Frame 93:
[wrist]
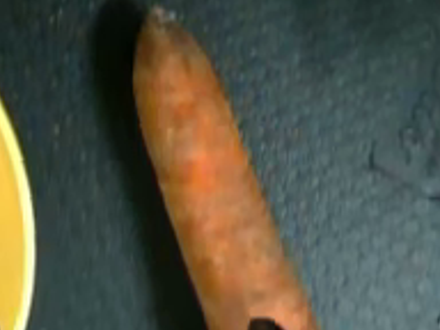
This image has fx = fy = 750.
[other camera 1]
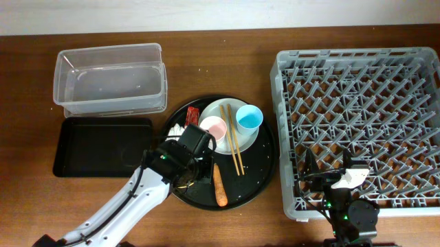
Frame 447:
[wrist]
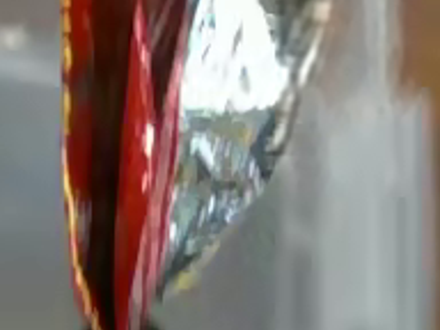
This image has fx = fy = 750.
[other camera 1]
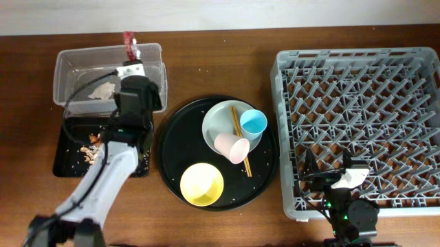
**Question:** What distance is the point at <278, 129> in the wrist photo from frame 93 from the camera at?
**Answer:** around 8 inches

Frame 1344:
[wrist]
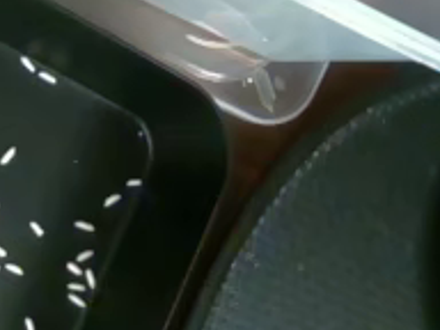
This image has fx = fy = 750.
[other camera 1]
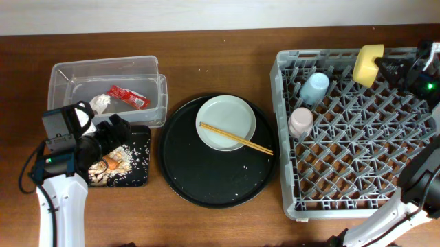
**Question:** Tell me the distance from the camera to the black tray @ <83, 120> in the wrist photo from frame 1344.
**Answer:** around 10 inches

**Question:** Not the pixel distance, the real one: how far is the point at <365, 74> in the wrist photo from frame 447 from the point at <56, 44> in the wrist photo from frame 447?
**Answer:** around 6 inches

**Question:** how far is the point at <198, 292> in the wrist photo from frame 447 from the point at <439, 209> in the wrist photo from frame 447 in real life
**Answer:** around 4 inches

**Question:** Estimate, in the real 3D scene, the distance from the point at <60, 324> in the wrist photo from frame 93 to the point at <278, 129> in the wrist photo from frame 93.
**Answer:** around 3 inches

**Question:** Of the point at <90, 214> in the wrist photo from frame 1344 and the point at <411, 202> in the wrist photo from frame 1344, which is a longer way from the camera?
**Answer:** the point at <411, 202> in the wrist photo from frame 1344

